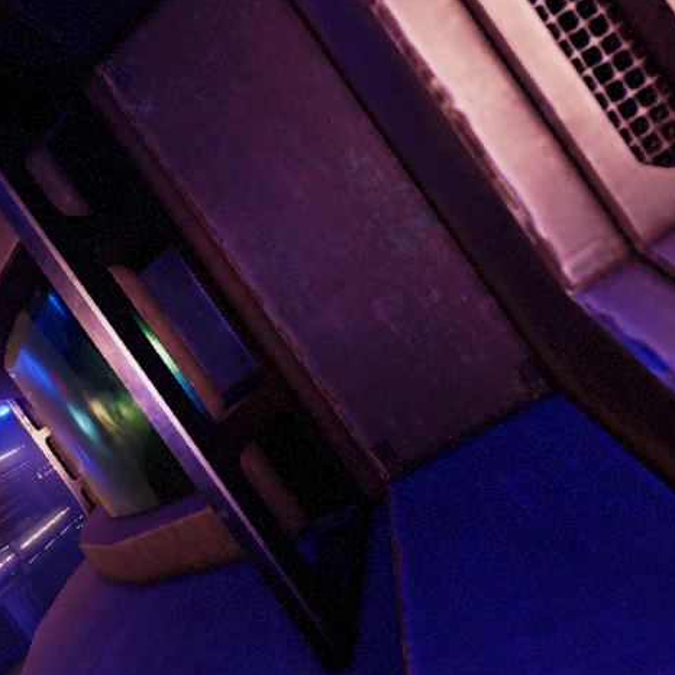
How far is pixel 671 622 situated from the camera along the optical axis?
63 cm

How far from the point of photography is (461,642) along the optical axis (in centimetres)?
75

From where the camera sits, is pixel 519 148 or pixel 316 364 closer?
pixel 519 148

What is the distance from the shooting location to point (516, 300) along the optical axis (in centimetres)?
89

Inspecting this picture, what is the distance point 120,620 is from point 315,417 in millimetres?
1267

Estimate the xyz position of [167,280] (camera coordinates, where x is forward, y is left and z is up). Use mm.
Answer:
(1201, 459, 155)

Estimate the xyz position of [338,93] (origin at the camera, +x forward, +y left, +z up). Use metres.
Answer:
(0.98, 0.00, 0.53)

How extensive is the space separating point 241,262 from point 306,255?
16cm

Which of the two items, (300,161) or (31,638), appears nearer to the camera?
(300,161)

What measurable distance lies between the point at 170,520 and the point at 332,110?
1412 millimetres

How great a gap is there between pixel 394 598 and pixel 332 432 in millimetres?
413

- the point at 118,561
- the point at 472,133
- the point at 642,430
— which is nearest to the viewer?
the point at 472,133

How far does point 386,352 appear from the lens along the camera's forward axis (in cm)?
108

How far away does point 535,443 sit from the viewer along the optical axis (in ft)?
3.18

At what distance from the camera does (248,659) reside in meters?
1.16

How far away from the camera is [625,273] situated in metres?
0.61

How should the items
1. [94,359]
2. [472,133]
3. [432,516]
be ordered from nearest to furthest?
[472,133] < [432,516] < [94,359]

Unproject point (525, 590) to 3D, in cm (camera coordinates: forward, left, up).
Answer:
(76, -29, -39)

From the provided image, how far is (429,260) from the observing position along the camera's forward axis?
103cm

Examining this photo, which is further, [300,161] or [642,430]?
[300,161]

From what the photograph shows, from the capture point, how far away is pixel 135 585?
1912 mm

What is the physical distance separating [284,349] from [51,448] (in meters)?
3.85

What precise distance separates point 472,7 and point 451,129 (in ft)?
0.45
